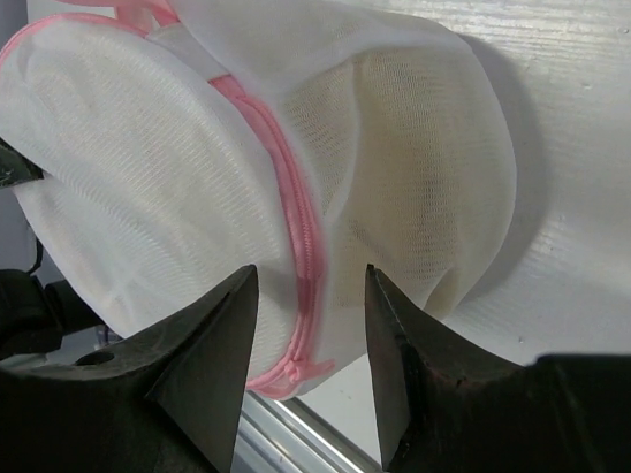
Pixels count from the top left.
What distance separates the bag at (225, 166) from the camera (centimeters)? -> 13.6 centimeters
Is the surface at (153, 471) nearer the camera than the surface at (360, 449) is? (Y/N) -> Y
